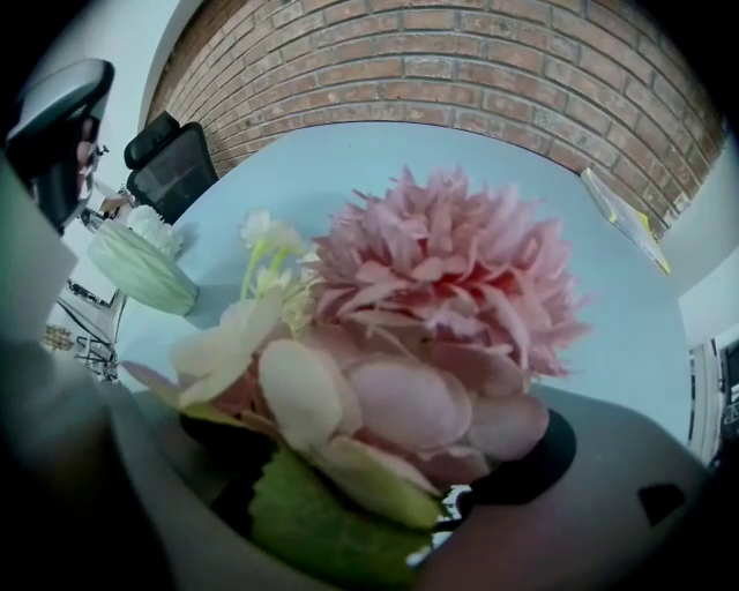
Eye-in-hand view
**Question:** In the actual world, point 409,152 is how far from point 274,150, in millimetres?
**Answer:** 381 millimetres

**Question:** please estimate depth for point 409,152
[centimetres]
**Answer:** 24 centimetres

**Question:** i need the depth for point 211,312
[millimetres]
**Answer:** 142 millimetres

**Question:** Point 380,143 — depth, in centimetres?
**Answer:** 28 centimetres

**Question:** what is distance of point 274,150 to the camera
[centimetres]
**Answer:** 37 centimetres

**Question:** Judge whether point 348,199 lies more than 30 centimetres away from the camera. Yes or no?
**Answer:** no

